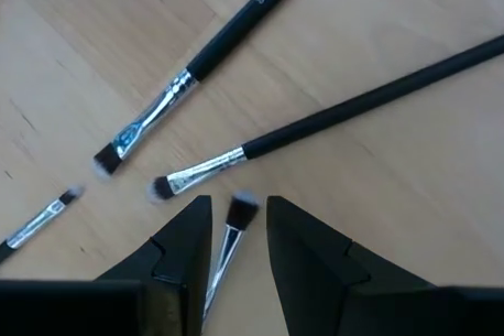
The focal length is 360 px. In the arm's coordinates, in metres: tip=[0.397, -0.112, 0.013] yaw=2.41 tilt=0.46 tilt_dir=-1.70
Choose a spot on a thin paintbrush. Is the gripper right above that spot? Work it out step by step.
Thin paintbrush: at (177, 182)
Where the gripper would land: (246, 204)
Gap right in the image ≈ -0.027 m
Gap up in the image ≈ 0.007 m
Image right, in the arm's axes = (cos(yaw), sin(yaw)) = (cos(2.41), sin(2.41)) = (-0.744, 0.668)
Image up, in the arm's axes = (-sin(yaw), cos(yaw)) = (-0.668, -0.744)
Move = gap right * image right + gap up * image up = -0.027 * (-0.744, 0.668) + 0.007 * (-0.668, -0.744) = (0.015, -0.023) m
Goal = tip + move = (0.397, -0.112) + (0.015, -0.023) = (0.412, -0.135) m
Distance to move = sqrt(0.015^2 + (-0.023)^2) = 0.027 m
Lined up (within 0.02 m)? 0.027 >= 0.02, so no
